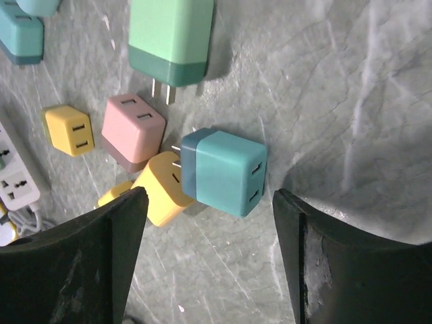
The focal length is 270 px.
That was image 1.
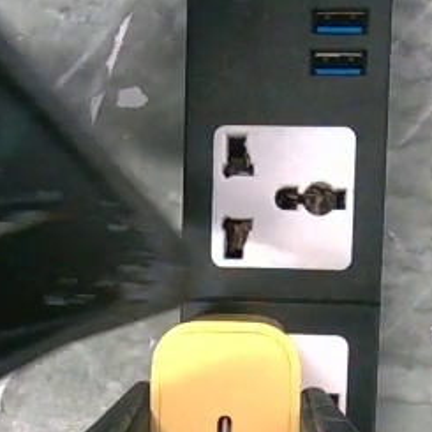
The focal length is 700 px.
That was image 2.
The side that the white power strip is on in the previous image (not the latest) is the left.
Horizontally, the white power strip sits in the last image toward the right.
